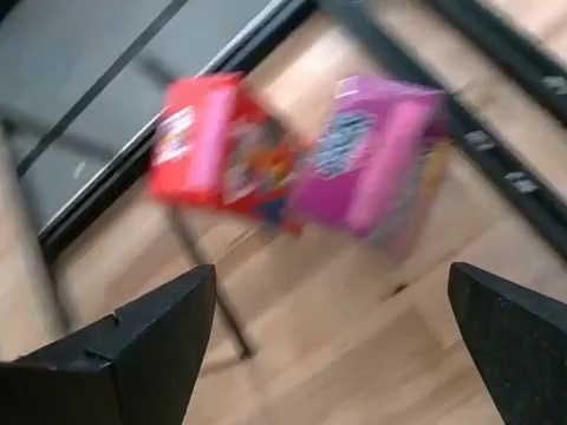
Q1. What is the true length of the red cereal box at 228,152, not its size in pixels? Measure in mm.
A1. 95 mm

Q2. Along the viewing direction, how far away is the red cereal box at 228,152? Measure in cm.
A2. 21 cm

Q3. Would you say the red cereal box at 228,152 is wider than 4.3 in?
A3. no

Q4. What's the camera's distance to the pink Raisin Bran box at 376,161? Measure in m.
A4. 0.18 m

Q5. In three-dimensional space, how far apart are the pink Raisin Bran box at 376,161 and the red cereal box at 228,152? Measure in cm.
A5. 8 cm

